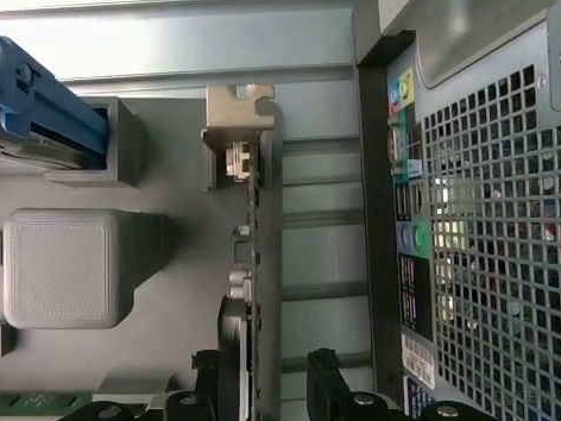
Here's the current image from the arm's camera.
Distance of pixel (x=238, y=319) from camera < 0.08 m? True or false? False
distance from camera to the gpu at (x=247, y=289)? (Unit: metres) Approx. 0.172 m
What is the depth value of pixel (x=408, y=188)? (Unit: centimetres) Approx. 22.7 cm
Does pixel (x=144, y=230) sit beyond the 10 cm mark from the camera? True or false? True
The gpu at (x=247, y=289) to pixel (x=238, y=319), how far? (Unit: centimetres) Approx. 1.3 cm
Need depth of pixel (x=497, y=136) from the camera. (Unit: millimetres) Approx. 157 mm
